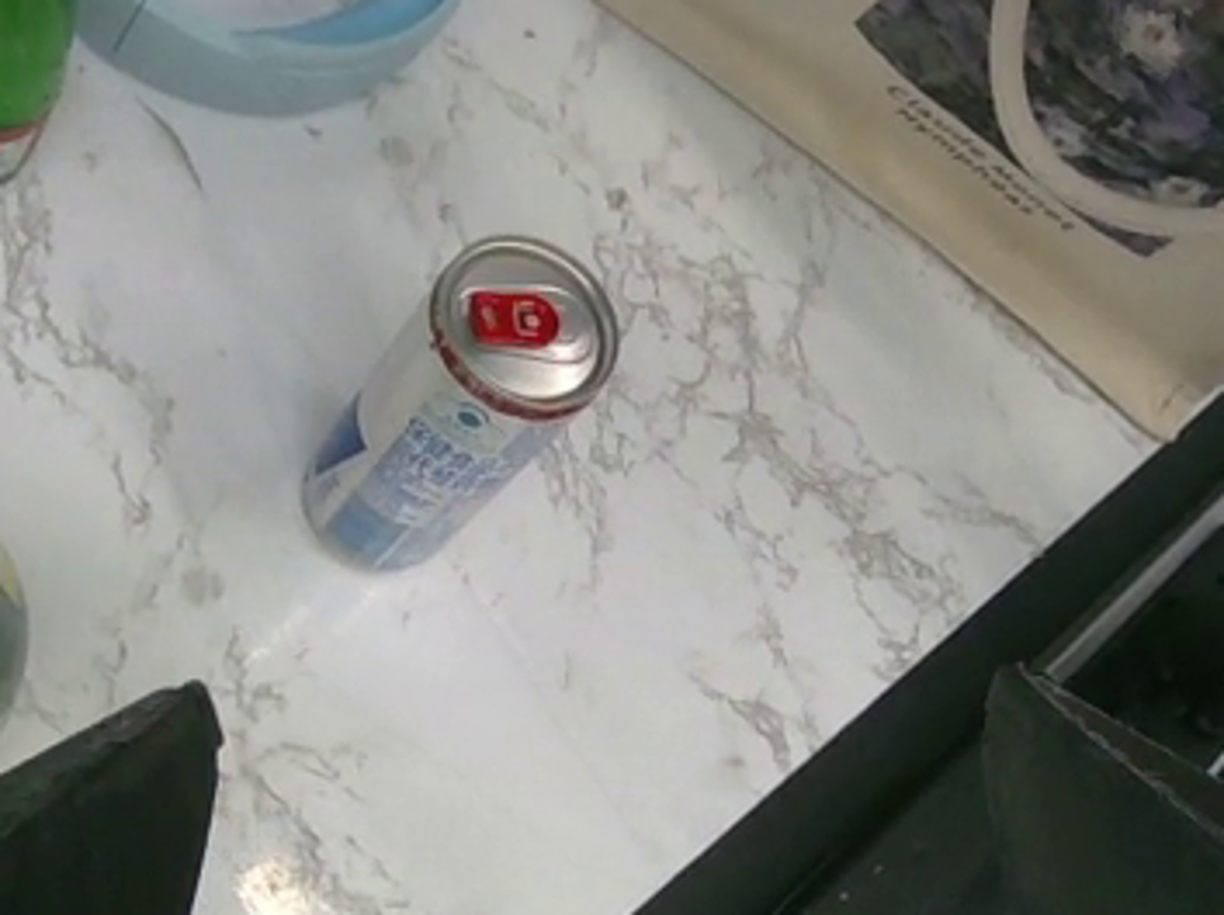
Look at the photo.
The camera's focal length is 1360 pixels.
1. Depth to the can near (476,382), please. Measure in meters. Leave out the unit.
0.346
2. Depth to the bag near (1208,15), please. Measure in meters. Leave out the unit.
0.463
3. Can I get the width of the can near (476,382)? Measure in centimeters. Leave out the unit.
4.8
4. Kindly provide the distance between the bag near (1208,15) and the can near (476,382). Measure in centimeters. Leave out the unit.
30.1
